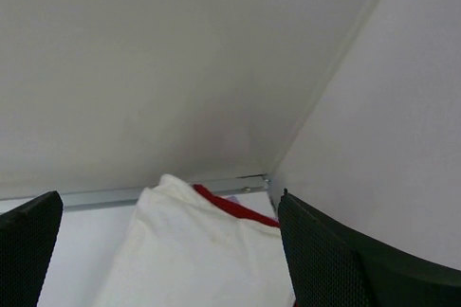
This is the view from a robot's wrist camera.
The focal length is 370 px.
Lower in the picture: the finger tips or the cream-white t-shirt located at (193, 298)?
In the picture, the cream-white t-shirt located at (193, 298) appears lower than the finger tips.
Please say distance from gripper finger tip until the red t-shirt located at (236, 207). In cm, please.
Close to 40.5 centimetres.
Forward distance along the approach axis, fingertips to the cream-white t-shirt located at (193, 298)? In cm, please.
I'd say 6.6 centimetres.
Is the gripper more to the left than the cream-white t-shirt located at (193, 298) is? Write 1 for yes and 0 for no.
1
